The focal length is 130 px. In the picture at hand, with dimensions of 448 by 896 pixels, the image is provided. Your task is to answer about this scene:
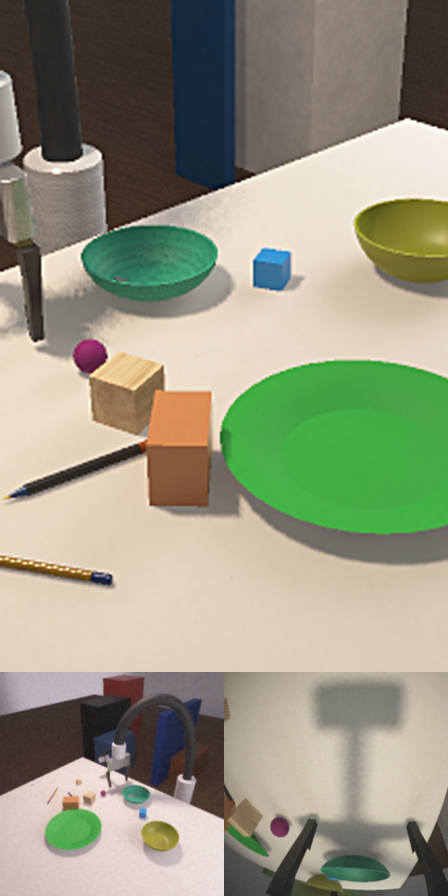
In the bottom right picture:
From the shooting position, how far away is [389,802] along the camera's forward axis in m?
0.11

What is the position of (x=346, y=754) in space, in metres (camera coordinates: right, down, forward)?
(0.007, -0.022, 0.094)

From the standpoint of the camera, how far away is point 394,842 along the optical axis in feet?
0.51

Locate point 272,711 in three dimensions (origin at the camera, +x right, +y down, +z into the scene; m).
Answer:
(-0.054, -0.056, 0.084)

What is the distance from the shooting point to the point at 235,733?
104mm

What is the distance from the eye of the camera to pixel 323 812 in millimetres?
141

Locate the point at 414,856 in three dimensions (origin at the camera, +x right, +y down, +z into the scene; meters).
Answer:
(0.139, 0.142, 0.183)

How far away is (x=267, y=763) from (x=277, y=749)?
0.02 metres

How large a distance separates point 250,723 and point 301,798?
0.09 metres

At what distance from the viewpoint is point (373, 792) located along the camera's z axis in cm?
10.9

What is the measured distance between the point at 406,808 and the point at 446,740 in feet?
0.25

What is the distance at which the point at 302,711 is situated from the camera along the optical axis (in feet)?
0.26

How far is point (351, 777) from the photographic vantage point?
0.10 m

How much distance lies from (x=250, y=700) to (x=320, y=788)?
0.352 ft

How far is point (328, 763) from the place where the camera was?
10.1 centimetres

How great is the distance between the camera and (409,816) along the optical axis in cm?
11.9

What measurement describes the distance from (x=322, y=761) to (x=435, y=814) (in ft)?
0.43
